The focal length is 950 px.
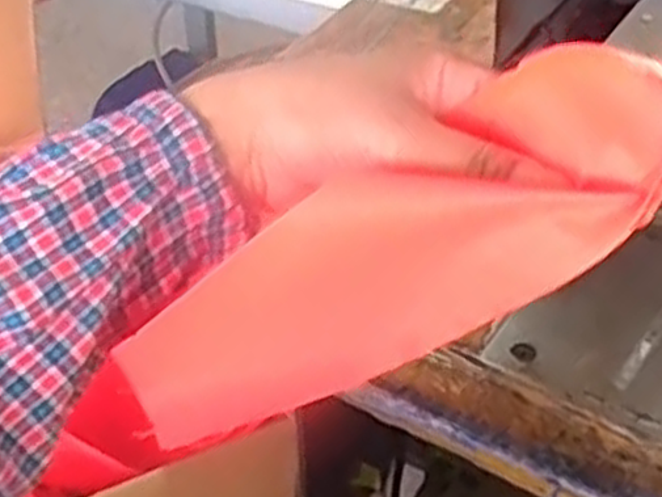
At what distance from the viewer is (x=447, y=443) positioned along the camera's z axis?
400 millimetres

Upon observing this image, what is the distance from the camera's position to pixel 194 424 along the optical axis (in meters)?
0.332

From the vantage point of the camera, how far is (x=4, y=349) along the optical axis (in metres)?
0.303

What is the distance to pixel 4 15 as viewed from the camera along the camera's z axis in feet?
2.341

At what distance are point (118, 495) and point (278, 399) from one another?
0.521ft

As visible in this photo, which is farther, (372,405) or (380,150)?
(372,405)

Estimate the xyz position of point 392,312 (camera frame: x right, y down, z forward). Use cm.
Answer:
(2.1, 2.2, 33.3)

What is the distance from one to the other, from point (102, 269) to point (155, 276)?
31mm

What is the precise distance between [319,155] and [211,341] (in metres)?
0.076

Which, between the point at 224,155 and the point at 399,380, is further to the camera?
the point at 399,380

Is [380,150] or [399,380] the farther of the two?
[399,380]

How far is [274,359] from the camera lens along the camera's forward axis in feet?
1.090

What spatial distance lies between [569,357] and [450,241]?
0.413 feet

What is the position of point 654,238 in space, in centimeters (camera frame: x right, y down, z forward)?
(16.0, -0.5, 48.0)

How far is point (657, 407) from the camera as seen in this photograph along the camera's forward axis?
15.84 inches

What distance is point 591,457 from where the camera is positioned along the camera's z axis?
0.388m

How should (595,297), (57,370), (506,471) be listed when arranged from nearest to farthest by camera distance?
(57,370) → (506,471) → (595,297)

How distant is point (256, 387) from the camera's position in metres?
0.334

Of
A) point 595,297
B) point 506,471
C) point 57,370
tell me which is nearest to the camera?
point 57,370

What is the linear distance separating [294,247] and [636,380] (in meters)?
0.180

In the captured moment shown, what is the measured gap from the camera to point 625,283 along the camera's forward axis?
45.4 centimetres

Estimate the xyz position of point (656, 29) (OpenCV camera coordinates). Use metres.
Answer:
(0.187, -0.126, 0.562)

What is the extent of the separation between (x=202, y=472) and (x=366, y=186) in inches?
8.72
